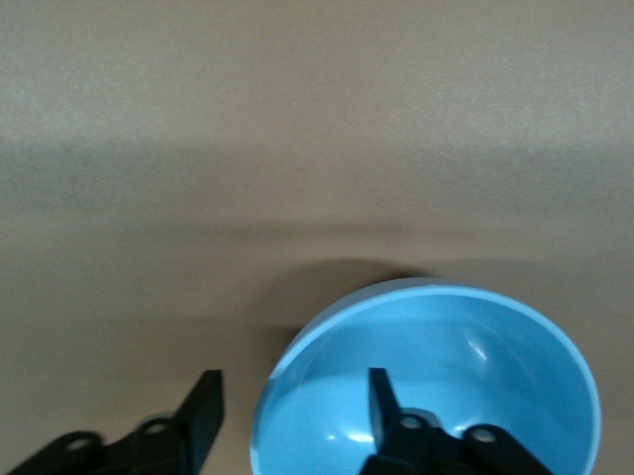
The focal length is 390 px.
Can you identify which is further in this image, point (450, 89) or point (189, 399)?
point (450, 89)

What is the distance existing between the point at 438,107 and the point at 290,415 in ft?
0.509

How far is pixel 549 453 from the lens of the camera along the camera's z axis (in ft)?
0.545

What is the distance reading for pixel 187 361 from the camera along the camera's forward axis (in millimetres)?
197

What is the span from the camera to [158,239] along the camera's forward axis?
18.1cm

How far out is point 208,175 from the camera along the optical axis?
0.572 ft

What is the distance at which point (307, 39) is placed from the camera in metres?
0.161

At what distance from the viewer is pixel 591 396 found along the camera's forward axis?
14.3cm

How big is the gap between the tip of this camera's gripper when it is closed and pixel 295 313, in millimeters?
38

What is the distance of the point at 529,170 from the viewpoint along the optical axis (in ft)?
0.578

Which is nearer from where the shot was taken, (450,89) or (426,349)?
(450,89)

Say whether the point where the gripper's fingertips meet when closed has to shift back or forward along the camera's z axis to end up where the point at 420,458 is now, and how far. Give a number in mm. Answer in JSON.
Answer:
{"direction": "back", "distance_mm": 70}

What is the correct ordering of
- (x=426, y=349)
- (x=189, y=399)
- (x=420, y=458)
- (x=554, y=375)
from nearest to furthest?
1. (x=420, y=458)
2. (x=189, y=399)
3. (x=554, y=375)
4. (x=426, y=349)

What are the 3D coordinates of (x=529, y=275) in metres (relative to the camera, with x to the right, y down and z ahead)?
(0.104, 0.017, 0.189)

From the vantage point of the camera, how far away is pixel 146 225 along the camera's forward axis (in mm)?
179

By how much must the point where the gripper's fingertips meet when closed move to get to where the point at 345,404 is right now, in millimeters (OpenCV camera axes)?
(23, 21, 32)

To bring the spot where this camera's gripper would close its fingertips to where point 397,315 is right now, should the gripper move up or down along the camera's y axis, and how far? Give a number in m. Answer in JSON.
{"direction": "up", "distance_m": 0.027}

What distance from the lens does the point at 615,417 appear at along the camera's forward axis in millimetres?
210

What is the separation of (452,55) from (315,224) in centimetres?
9.4

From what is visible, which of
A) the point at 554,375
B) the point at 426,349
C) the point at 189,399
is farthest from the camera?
the point at 426,349

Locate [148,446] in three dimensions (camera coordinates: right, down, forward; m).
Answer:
(-0.047, 0.056, 0.104)

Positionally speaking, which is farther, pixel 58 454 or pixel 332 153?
pixel 332 153

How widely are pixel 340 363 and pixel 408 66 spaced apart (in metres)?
0.142

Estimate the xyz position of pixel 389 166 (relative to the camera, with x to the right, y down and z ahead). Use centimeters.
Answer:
(3.2, -3.4, 17.4)

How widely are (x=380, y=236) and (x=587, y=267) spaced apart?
10.5cm

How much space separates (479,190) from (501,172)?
1.2cm

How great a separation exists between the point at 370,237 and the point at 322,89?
70 mm
